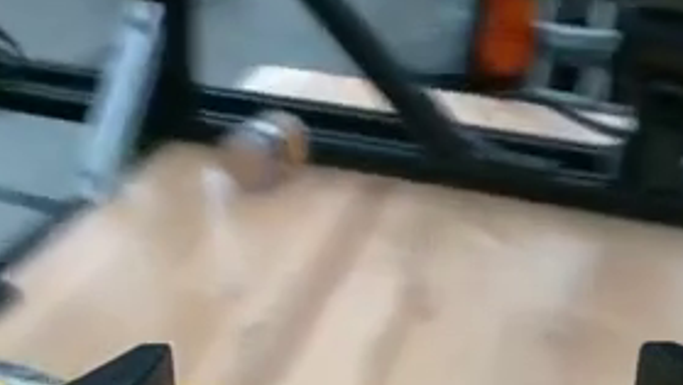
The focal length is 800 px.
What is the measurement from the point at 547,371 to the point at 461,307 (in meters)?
0.065

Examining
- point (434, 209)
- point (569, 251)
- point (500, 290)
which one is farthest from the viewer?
point (434, 209)

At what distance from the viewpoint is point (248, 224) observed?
1.701 ft

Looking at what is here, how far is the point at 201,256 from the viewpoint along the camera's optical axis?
1.578 feet

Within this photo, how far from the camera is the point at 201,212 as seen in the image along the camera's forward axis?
53.0cm

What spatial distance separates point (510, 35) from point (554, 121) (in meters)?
1.971

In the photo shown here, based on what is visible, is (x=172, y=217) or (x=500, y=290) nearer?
(x=500, y=290)

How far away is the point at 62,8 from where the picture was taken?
140.38 inches

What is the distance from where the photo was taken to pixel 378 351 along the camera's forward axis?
1.334 feet

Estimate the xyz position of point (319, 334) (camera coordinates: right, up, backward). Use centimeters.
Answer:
(-1.2, -7.6, -41.7)

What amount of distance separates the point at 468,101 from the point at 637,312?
301 mm

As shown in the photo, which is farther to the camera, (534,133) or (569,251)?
(534,133)

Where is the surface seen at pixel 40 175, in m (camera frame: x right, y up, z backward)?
(-0.919, 0.051, -2.388)

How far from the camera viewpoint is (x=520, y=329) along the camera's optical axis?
42.8 cm

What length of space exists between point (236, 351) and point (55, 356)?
0.092 meters

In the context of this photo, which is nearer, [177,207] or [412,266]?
[412,266]

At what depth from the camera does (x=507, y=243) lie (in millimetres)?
507

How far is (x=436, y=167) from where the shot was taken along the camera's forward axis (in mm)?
570

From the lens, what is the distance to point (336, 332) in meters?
0.420

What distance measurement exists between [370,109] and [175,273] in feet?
0.835

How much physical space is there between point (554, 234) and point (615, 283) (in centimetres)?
5.9

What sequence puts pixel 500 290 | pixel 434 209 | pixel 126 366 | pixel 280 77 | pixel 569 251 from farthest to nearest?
pixel 280 77
pixel 434 209
pixel 569 251
pixel 500 290
pixel 126 366

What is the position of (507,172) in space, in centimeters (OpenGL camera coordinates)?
(11.6, 1.3, -55.7)
